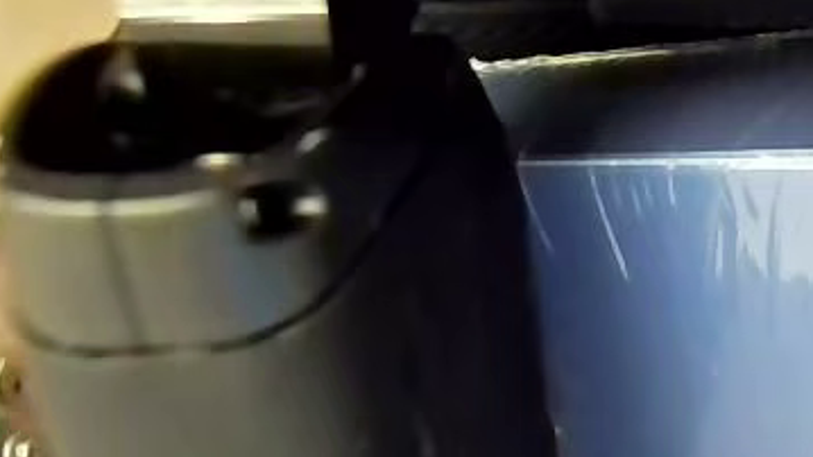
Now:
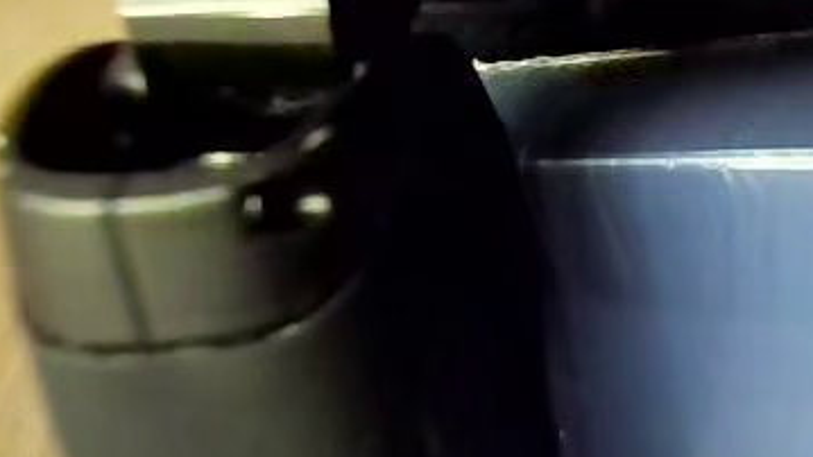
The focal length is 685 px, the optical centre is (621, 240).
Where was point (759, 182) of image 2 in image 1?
moved
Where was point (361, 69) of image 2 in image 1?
on the gripper
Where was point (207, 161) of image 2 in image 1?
on the gripper
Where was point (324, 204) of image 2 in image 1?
on the gripper
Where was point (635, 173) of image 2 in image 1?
moved
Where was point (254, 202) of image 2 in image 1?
on the gripper
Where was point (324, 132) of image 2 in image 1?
on the gripper
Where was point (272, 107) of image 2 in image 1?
on the gripper
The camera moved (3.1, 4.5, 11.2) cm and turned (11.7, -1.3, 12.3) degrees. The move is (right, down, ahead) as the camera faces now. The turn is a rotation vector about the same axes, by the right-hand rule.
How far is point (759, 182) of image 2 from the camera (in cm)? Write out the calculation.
Same point in image 1: it moved, so can't triangulate
Depth by eye ≈ 7.1 cm
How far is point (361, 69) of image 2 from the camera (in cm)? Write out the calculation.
Same point in image 1: it moves with the camera, so can't triangulate
Depth by eye ≈ 5.1 cm
